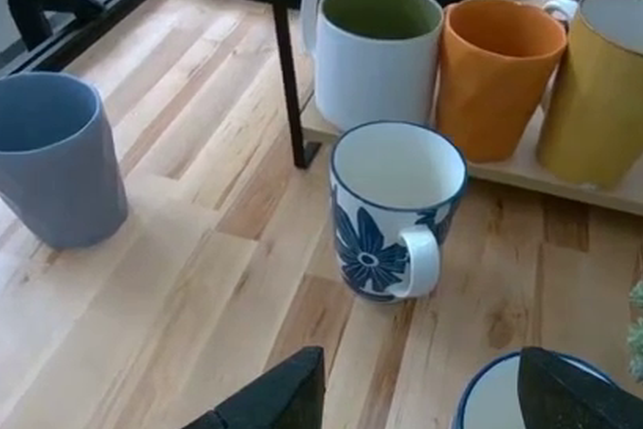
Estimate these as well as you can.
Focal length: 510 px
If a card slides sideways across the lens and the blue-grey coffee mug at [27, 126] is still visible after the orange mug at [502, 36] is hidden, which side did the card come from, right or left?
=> Right
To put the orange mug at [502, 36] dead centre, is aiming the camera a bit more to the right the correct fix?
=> Yes
